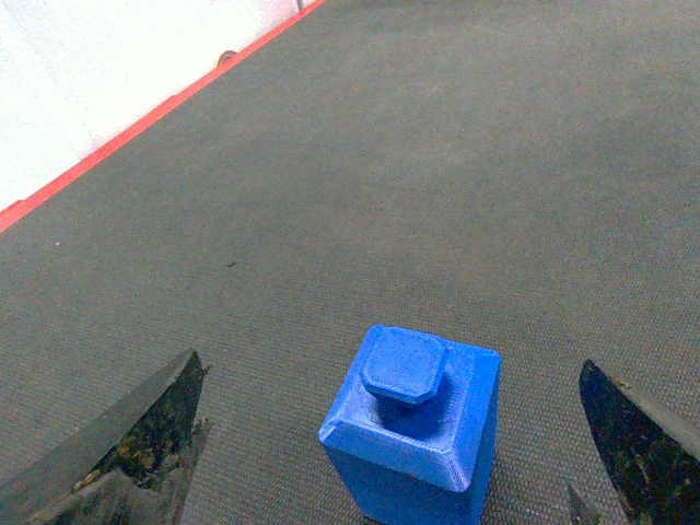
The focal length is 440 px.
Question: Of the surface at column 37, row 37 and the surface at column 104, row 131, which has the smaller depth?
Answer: It's the surface at column 37, row 37.

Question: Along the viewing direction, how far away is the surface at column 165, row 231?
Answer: Depth: 14.7 inches.

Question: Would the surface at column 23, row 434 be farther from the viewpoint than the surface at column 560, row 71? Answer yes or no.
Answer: no

